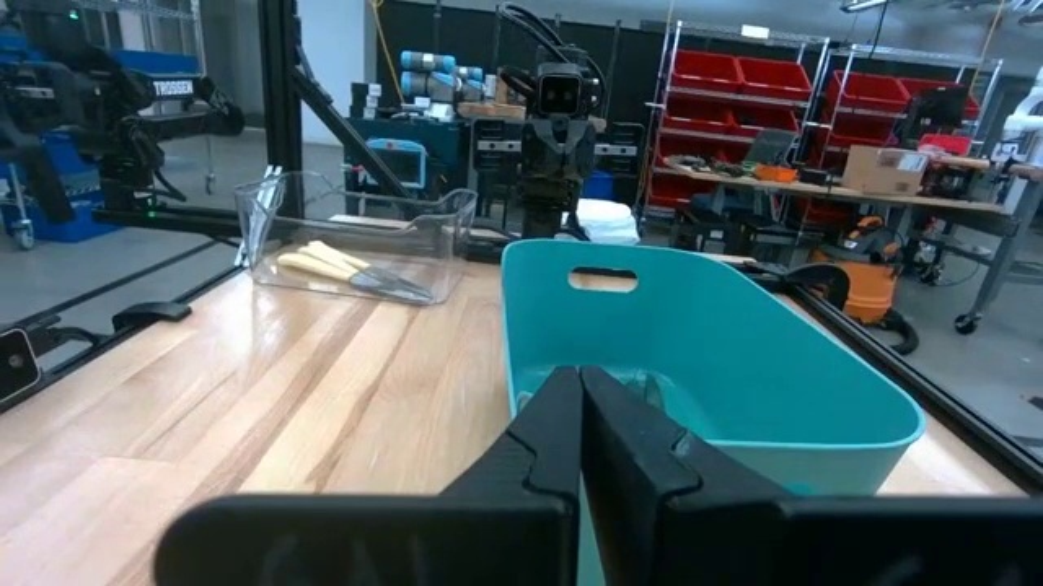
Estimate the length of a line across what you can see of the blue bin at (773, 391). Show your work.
Physical span ≈ 27.9 cm
Edge pixels: (505, 309), (925, 420)
Span in the image = √((925 - 505)² + (420 - 309)²) = 434 px
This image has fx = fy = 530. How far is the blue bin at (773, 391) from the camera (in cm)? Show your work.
Distance from the camera = focal length · physical span / span in the image = 530 · 27.9 / 434 = 34.1 cm
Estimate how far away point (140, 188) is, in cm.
72.5
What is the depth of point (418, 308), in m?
0.561
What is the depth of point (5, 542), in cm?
25.1
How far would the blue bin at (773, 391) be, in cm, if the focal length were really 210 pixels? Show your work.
Distance from the camera = focal length · physical span / span in the image = 210 · 27.9 / 434 = 13.5 cm
